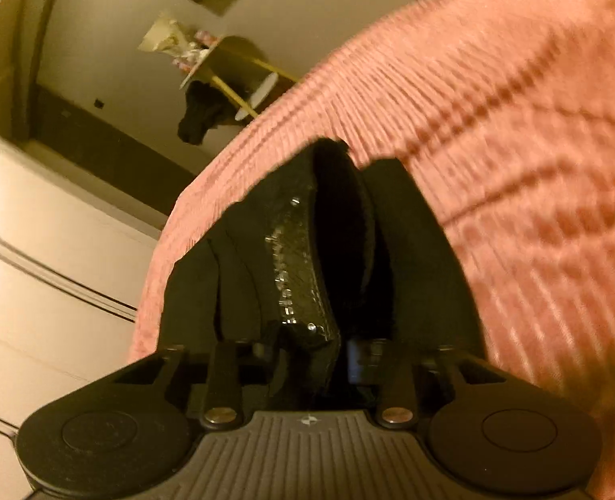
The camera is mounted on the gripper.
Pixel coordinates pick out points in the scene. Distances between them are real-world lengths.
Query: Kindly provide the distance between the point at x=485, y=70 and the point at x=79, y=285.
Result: ~1.65 metres.
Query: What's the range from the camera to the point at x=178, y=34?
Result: ~1.22 metres.
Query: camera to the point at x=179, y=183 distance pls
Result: ~2.64 metres.
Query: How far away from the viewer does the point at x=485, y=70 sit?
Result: ~0.19 metres.
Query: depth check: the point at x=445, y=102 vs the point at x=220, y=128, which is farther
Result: The point at x=220, y=128.
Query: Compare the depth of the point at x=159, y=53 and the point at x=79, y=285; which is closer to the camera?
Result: The point at x=79, y=285.
